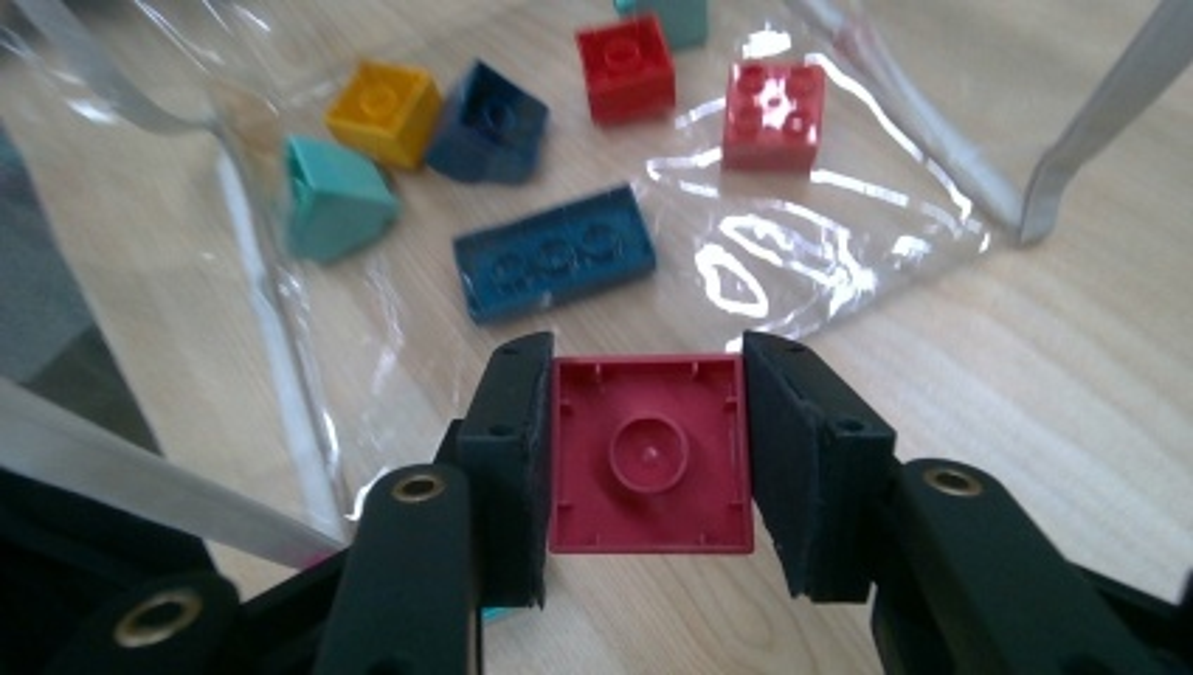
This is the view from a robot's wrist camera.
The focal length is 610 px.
Operator: versus the blue brick at column 544, row 260, is the red block at column 648, row 414 farther or closer in camera depth? Format: JSON
Robot: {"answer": "closer"}
Operator: Where is the red block at column 648, row 414 vertically in the frame compared to the blue brick at column 544, row 260, up or down? Format: JSON
Robot: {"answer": "down"}
